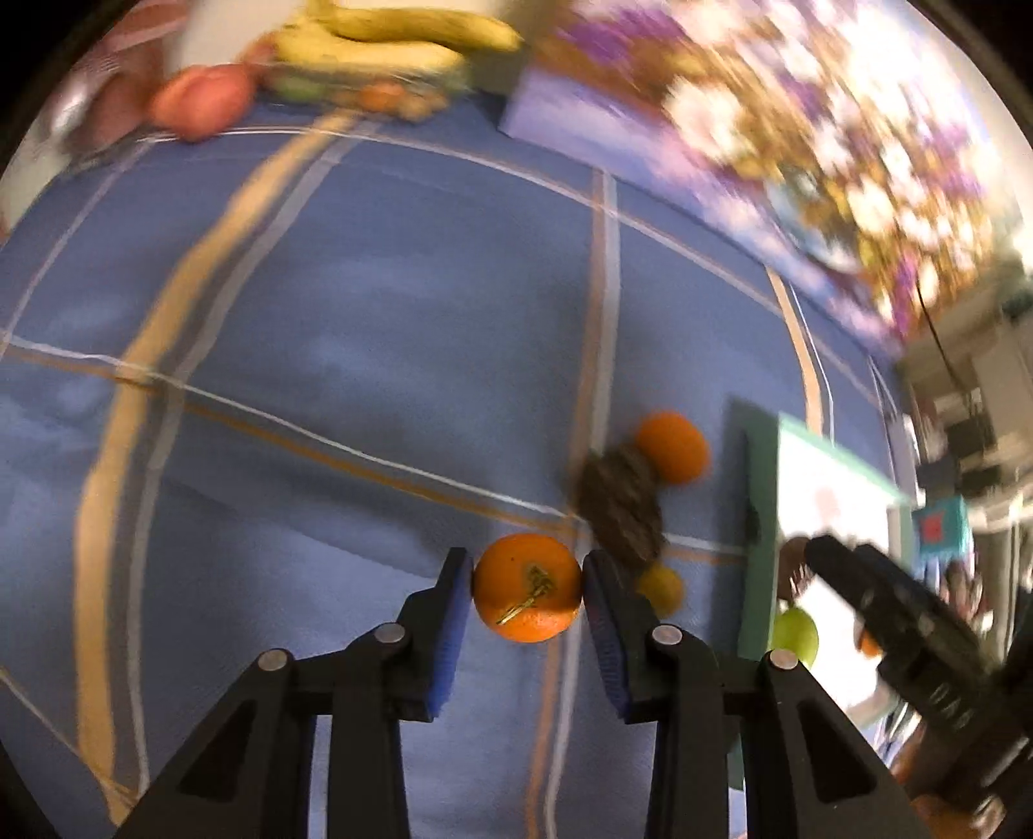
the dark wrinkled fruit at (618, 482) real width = 0.035 m
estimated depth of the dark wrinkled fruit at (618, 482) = 0.159 m
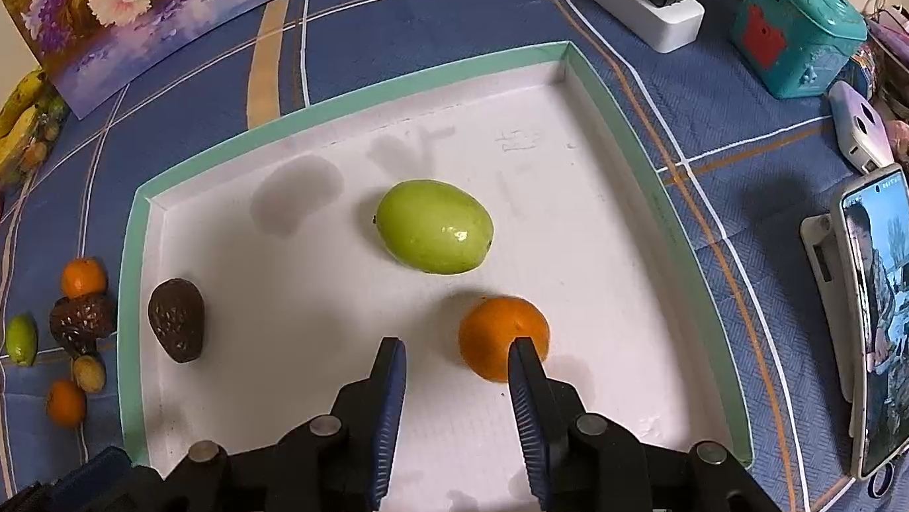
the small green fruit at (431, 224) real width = 0.048 m
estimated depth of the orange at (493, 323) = 0.146 m
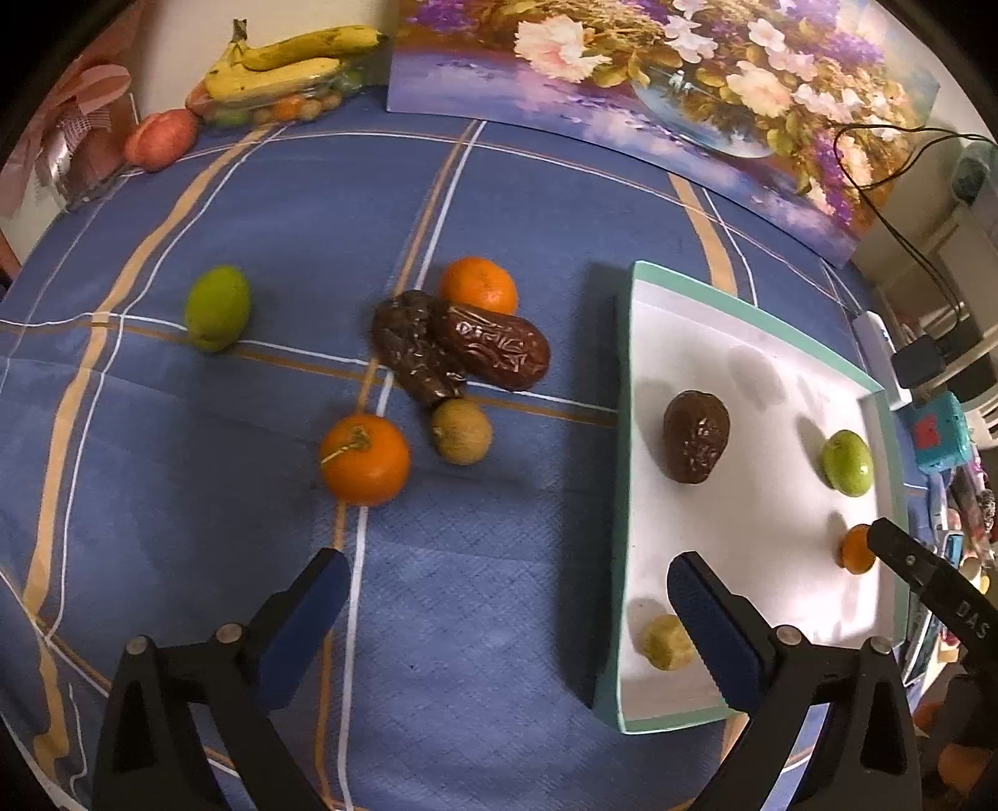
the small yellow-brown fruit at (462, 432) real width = 0.023 m
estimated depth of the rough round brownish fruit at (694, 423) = 0.154 m
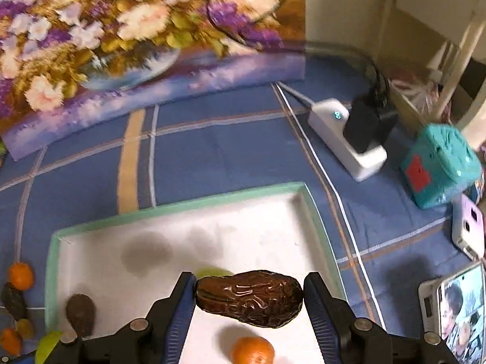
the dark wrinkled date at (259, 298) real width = 0.025 m
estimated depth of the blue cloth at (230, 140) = 0.297 m
